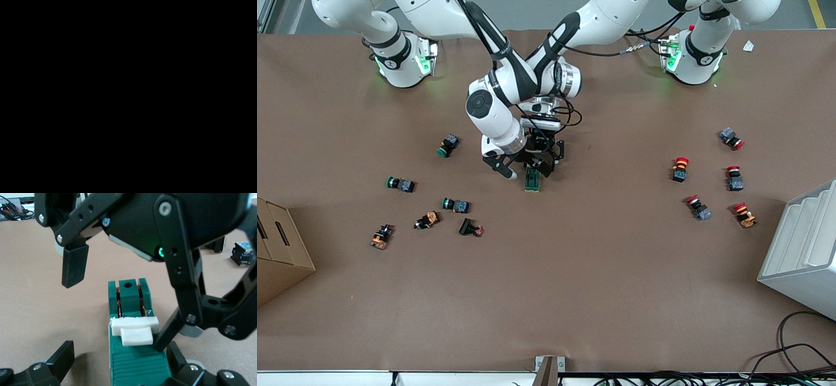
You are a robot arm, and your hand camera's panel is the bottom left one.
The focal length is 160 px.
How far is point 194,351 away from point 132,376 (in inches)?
2.91

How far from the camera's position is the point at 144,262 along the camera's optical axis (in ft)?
0.950

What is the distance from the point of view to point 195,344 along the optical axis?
156 mm

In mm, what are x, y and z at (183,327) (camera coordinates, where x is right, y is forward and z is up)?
(36, 104, -24)

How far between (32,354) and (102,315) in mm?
82

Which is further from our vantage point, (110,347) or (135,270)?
(135,270)

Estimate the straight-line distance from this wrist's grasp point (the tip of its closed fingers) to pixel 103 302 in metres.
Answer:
0.071

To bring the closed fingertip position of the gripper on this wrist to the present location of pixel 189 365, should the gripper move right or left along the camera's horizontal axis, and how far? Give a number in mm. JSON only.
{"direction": "right", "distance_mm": 51}

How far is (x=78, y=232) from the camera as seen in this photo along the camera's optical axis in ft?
0.338

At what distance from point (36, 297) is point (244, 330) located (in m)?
0.246

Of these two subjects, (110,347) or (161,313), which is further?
(161,313)

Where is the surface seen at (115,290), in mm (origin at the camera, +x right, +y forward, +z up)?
(-14, 157, 1)

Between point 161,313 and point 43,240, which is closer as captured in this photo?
point 161,313

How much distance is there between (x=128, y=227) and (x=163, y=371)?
10.0 centimetres

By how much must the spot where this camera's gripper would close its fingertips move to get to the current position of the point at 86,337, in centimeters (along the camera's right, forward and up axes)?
(-3.7, 0.5, 1.2)

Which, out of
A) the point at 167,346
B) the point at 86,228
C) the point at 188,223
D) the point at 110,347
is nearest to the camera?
the point at 188,223

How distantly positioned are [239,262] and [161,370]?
24.4 cm

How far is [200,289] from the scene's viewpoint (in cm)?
10.7

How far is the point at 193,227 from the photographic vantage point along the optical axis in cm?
7.4

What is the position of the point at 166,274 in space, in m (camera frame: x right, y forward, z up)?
(0.061, 0.256, 0.028)

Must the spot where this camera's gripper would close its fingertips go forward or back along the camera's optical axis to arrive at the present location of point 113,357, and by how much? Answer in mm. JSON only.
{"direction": "back", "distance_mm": 45}

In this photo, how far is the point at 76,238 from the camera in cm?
10.9

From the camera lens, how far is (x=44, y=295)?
230mm

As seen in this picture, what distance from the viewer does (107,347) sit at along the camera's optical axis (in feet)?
0.521

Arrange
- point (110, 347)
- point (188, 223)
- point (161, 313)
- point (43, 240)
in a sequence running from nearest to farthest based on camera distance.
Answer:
1. point (188, 223)
2. point (110, 347)
3. point (161, 313)
4. point (43, 240)

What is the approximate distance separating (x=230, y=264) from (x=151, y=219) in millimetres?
250

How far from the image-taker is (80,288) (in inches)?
9.34
